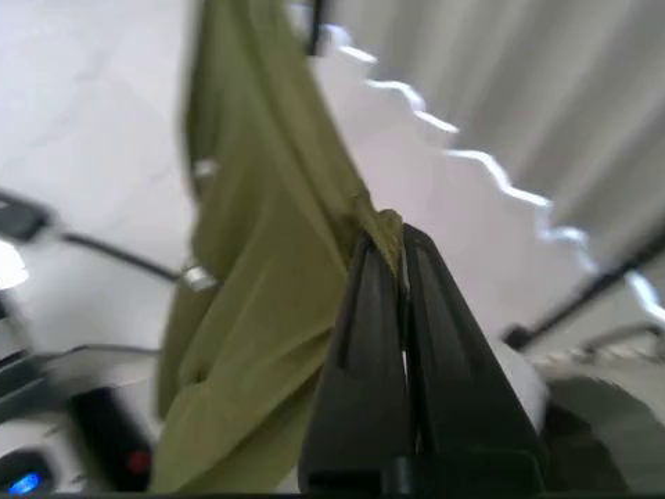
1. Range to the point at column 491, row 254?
Estimated at 130.5 cm.
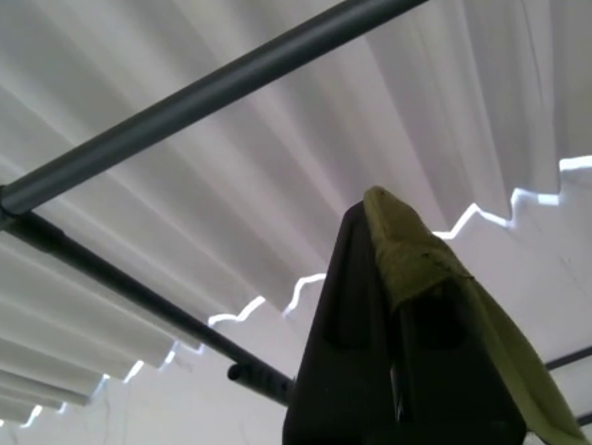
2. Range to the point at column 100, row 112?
Estimated at 96.9 cm.
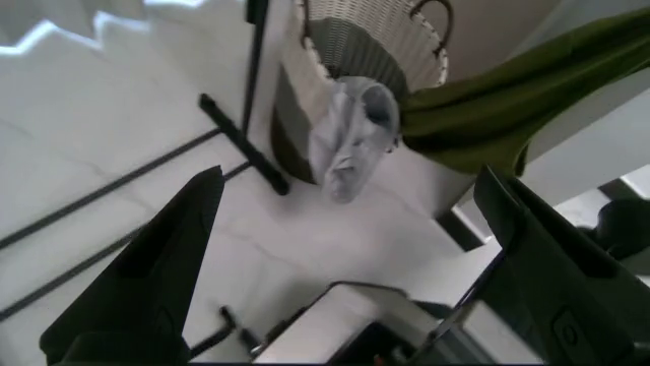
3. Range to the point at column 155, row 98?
Estimated at 99.7 cm.
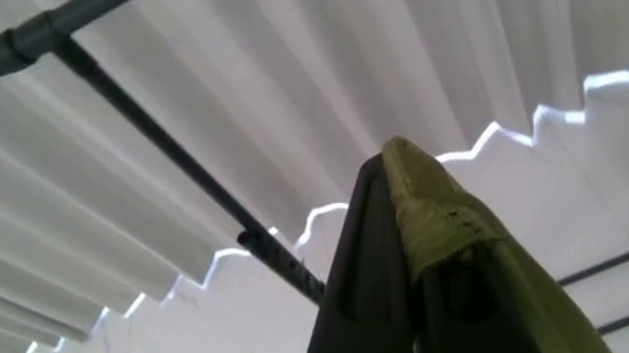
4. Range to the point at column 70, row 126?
Estimated at 129.1 cm.
